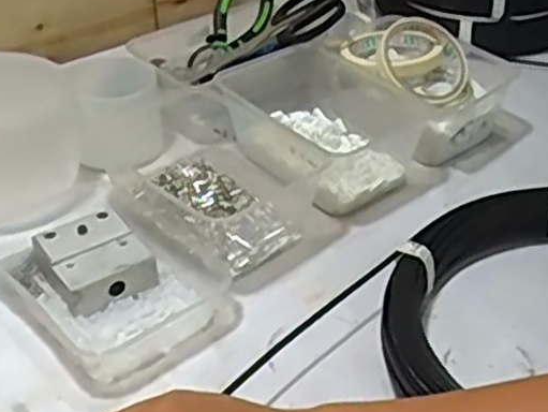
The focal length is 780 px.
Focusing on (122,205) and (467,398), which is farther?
(122,205)

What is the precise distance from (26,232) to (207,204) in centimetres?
14.0

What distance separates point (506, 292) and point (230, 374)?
0.21m

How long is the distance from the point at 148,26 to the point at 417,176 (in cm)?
53.0

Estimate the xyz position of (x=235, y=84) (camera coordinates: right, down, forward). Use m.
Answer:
(-0.038, -0.124, 0.804)

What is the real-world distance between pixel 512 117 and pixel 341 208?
239 millimetres

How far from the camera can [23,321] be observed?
563 mm

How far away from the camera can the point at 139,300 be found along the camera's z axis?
1.870 ft

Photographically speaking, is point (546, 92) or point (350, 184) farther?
point (546, 92)

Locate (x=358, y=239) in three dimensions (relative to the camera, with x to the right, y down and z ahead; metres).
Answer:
(0.067, 0.027, 0.614)

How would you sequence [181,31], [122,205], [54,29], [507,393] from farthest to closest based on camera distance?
[54,29] → [181,31] → [122,205] → [507,393]

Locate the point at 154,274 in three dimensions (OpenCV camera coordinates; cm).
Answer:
(-8.4, 4.8, 57.1)

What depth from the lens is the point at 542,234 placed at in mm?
602

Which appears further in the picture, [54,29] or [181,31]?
[54,29]

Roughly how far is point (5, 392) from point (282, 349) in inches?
6.86

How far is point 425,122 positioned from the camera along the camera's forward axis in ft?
2.19

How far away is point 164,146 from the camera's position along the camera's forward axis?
0.74 m

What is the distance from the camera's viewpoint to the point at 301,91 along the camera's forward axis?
790 millimetres

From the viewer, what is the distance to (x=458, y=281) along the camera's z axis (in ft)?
1.85

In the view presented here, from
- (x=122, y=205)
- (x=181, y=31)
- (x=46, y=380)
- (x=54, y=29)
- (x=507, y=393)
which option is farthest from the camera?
(x=54, y=29)

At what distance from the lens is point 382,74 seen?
68.8cm

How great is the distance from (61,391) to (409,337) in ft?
0.72

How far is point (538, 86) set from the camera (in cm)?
77.6
